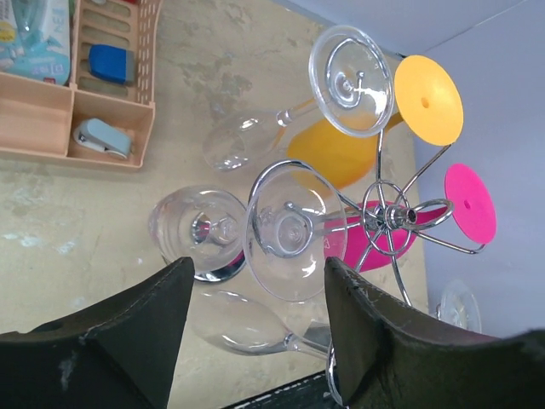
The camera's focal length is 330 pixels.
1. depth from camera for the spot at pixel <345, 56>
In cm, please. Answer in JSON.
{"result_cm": 20.6}
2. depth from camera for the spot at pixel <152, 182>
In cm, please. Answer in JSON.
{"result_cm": 46.3}
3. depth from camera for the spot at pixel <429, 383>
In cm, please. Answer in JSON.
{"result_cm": 5.3}
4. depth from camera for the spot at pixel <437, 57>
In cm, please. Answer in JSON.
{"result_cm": 87.7}
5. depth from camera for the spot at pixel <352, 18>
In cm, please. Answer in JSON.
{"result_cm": 75.3}
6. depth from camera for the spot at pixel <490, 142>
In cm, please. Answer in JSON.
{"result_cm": 77.6}
